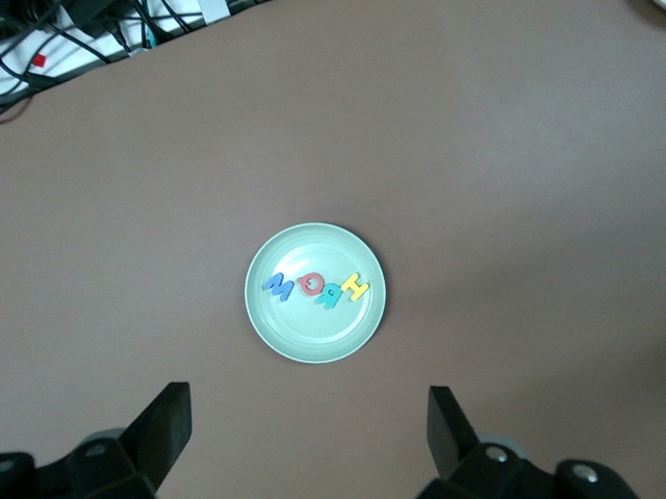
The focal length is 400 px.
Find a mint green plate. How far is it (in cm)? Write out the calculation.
Location: (306, 327)
Opposite edges: (245, 292), (385, 292)
Apparent span = 385 − 245 = 140 px
Real span ≈ 20.0 cm
Distance = focal length × real span ÷ apparent span = 400 × 20.0 ÷ 140 = 57.1 cm
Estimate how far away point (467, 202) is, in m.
0.583
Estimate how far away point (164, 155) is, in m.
0.599
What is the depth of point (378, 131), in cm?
58.6
